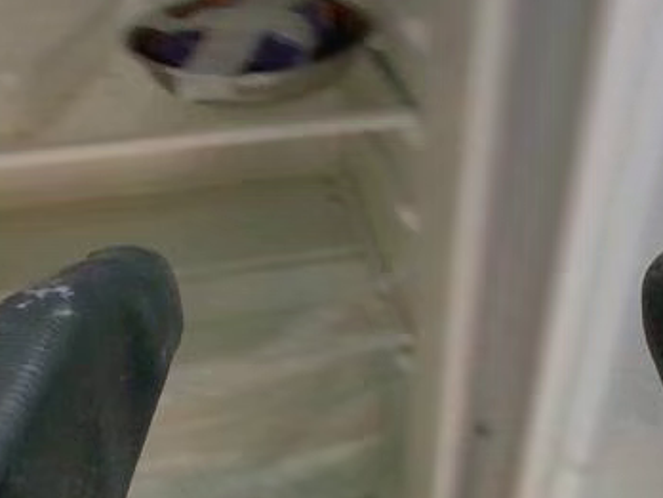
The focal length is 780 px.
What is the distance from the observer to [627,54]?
0.246 metres

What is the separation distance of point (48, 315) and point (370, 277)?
59.1 cm

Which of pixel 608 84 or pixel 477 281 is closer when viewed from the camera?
pixel 608 84

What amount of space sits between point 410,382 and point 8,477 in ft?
1.856

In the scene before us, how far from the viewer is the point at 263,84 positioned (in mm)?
469

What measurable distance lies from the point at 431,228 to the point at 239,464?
0.291 meters

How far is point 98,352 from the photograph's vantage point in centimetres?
7.6

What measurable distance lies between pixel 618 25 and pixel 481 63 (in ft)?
0.416

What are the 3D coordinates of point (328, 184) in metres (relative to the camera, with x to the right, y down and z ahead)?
(-0.003, -0.065, 0.789)

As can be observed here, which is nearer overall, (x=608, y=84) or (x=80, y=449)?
(x=80, y=449)

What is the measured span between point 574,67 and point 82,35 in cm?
32.8

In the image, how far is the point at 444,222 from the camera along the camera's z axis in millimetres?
463

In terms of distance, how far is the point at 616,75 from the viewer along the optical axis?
9.98 inches

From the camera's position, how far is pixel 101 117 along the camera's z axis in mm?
479

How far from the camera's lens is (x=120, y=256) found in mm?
91

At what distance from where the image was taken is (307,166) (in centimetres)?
79.7

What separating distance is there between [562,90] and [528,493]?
21.0cm

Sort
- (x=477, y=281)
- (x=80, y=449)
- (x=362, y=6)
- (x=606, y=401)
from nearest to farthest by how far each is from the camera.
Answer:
(x=80, y=449) → (x=606, y=401) → (x=477, y=281) → (x=362, y=6)

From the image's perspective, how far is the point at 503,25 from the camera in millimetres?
345

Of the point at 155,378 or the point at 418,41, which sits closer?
the point at 155,378

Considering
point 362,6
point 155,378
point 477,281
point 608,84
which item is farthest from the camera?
point 362,6

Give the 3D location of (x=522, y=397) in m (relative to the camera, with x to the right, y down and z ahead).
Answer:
(0.107, 0.084, 0.435)

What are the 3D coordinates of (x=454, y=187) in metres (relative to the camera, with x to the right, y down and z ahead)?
(0.069, -0.034, 0.438)
